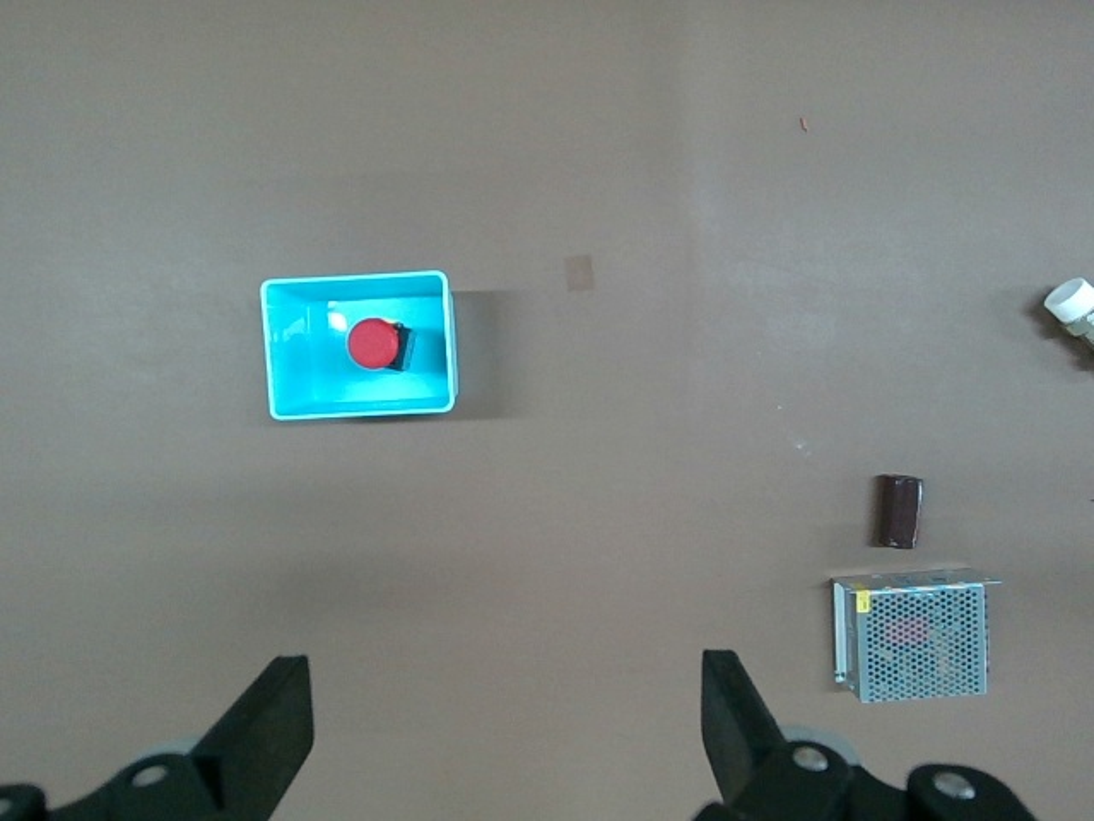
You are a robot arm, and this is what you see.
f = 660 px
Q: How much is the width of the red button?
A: ~3.8 cm
